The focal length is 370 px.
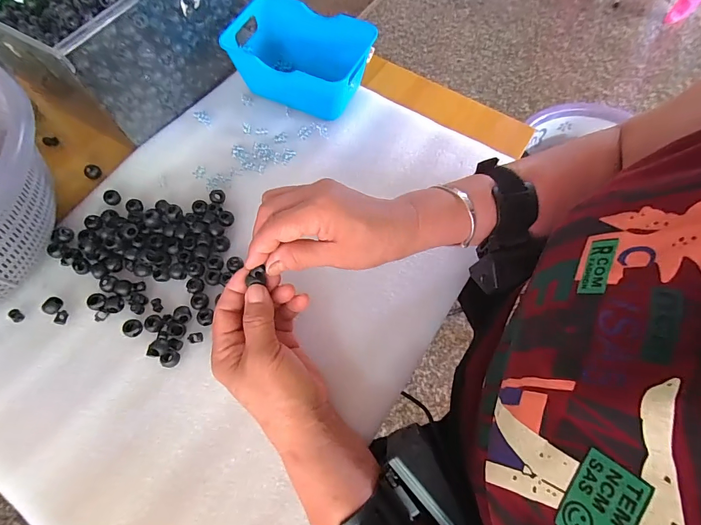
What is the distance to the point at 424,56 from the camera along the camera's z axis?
4.072ft

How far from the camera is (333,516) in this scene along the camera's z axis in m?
0.242

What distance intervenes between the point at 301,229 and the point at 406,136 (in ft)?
0.770

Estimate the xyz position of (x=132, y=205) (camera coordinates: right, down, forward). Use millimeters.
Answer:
(-223, -59, 380)

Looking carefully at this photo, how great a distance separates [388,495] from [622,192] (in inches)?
9.41

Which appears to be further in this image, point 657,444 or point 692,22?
point 692,22

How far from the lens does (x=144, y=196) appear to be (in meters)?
0.392

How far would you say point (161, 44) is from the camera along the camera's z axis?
38.4 cm

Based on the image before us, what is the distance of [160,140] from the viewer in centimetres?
42.3

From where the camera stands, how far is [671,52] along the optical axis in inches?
48.42

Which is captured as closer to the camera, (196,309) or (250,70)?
(196,309)

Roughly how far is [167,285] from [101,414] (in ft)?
0.381

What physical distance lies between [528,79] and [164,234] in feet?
4.118

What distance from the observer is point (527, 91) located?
1.185m

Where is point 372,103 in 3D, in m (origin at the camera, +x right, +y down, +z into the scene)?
(0.027, -0.192, 0.451)

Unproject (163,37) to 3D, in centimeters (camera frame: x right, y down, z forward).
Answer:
(-19.3, -23.3, 38.5)

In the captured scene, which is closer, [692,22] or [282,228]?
[282,228]

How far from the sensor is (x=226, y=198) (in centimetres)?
39.3

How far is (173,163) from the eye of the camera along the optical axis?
407 mm

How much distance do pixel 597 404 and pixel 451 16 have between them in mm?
1548

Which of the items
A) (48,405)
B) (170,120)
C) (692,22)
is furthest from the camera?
(692,22)

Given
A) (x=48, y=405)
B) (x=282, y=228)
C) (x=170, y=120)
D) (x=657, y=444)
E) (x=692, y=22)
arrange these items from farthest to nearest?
1. (x=692, y=22)
2. (x=170, y=120)
3. (x=48, y=405)
4. (x=282, y=228)
5. (x=657, y=444)

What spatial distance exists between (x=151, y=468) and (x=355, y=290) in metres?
0.218
